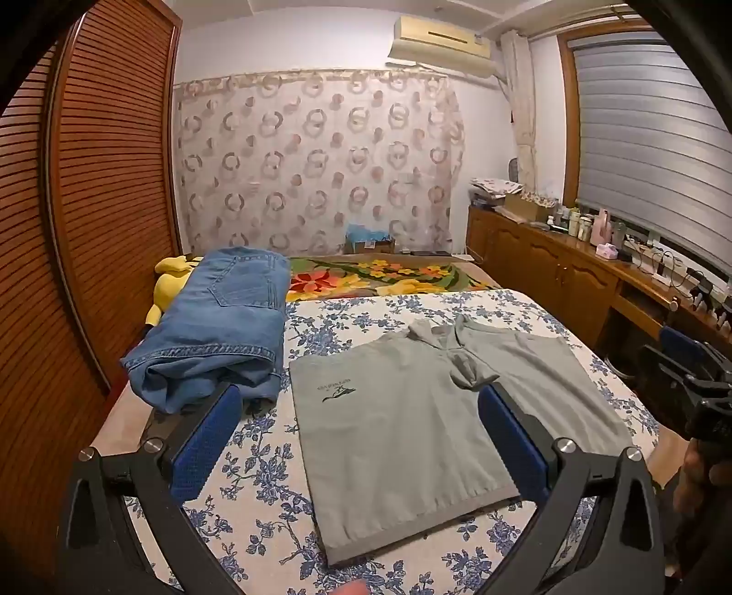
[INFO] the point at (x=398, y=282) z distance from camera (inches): 49.8
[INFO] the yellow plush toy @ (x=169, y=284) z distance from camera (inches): 32.6
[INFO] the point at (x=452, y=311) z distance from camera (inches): 18.6
